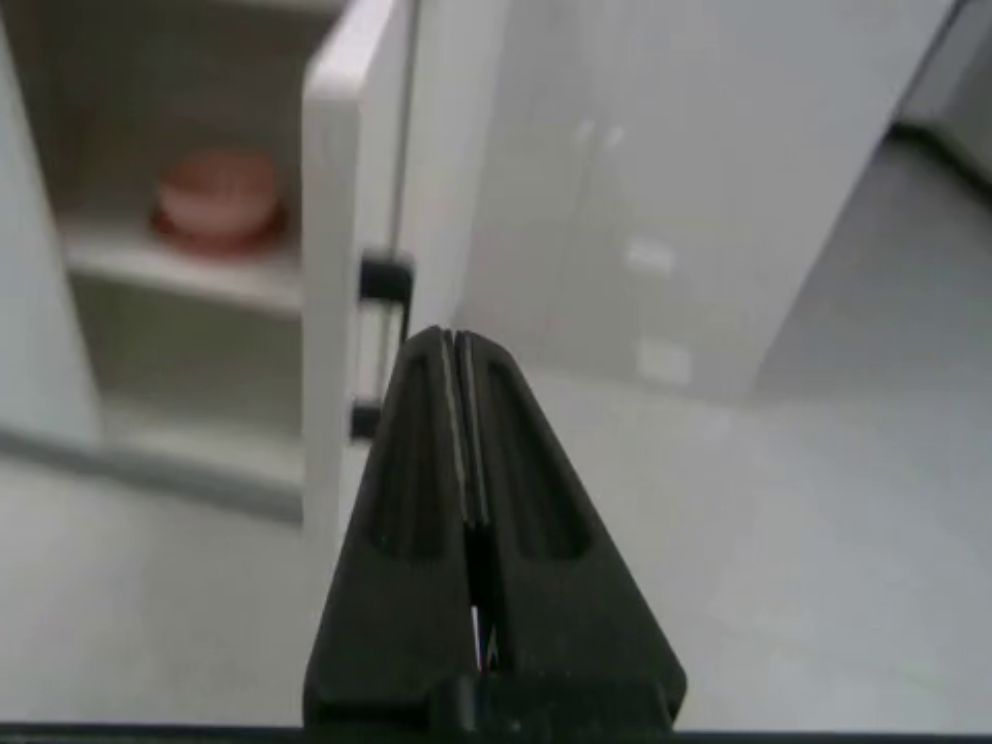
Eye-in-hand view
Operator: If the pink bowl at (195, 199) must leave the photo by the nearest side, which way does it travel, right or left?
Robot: left
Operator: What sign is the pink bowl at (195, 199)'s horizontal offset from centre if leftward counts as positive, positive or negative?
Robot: positive
